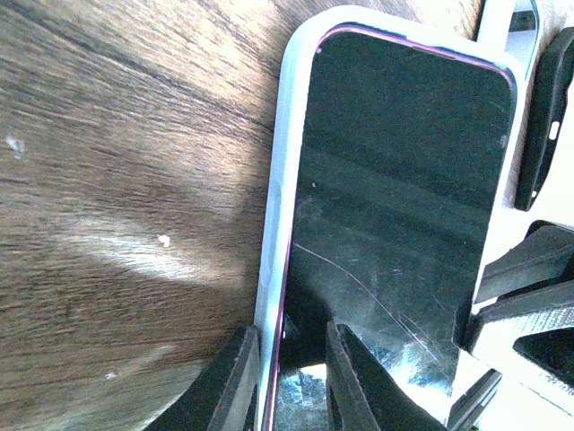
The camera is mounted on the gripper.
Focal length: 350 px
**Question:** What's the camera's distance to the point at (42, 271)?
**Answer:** approx. 0.058 m

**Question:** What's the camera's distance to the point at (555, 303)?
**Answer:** approx. 0.117 m

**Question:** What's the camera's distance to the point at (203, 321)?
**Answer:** approx. 0.086 m

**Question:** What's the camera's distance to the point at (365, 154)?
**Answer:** approx. 0.087 m

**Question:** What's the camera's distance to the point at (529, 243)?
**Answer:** approx. 0.153 m

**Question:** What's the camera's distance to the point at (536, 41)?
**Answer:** approx. 0.203 m

